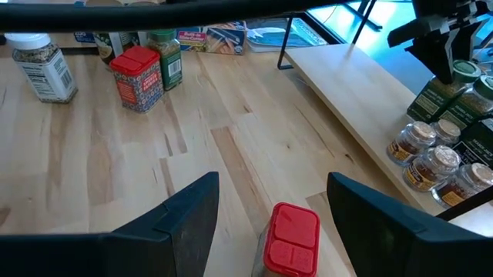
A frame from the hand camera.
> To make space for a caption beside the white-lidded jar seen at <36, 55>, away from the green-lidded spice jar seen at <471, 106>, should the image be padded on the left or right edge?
left
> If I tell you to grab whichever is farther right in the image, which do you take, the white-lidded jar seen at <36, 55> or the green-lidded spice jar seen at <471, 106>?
the green-lidded spice jar
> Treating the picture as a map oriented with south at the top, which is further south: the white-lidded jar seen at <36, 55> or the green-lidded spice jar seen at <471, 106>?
the white-lidded jar
